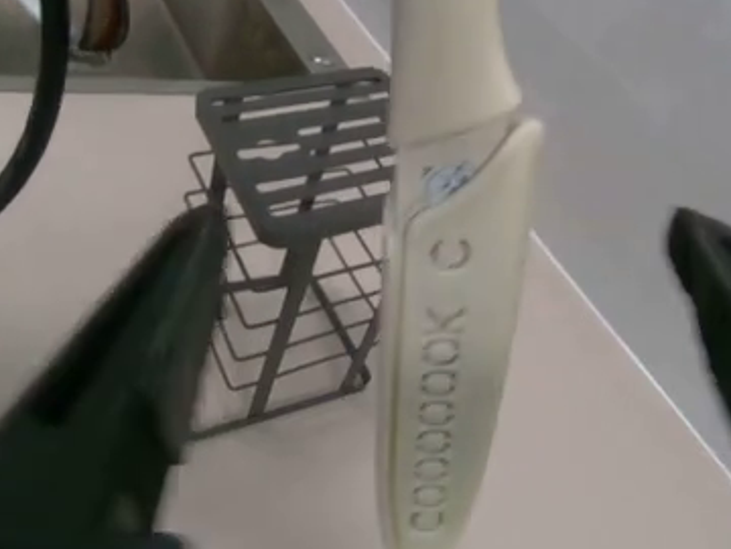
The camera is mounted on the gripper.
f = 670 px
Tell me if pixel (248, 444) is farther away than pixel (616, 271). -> nope
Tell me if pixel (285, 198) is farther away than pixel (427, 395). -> yep
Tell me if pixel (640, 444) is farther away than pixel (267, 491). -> yep
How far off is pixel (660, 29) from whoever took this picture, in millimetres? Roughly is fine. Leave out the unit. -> 559
